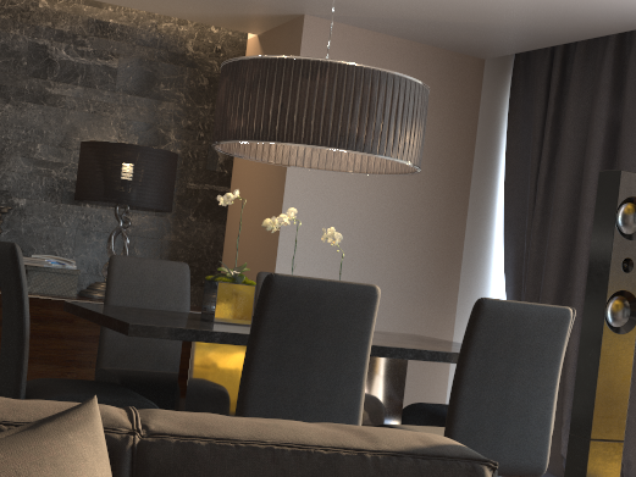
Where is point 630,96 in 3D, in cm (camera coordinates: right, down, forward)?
(178, -80, 613)

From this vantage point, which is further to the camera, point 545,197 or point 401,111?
point 545,197

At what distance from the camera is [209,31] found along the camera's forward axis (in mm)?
7151

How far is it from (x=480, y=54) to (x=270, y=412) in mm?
4337

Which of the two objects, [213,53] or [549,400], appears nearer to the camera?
[549,400]

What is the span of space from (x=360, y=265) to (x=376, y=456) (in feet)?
15.1

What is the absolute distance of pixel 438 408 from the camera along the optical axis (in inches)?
173

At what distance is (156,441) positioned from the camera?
1.90 m

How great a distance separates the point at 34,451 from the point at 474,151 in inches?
220

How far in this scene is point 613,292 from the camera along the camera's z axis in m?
2.29

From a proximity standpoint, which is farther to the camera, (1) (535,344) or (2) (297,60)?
(2) (297,60)

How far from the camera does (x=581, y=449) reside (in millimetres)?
2293

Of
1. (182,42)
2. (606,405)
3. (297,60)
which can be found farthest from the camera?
(182,42)

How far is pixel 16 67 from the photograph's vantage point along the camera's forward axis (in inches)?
262

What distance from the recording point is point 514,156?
23.2ft

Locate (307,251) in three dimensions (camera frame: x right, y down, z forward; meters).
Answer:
(-0.06, 0.08, 6.42)

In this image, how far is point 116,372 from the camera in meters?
4.34

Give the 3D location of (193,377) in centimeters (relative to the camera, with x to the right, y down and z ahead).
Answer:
(-45, 50, 385)

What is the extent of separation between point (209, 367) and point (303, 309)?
0.93 metres

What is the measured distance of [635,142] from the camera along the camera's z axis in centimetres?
608

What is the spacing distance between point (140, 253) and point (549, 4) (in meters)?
3.03

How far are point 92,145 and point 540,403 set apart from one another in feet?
12.3

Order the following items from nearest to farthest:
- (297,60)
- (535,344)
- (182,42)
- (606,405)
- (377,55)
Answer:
(606,405) → (535,344) → (297,60) → (377,55) → (182,42)
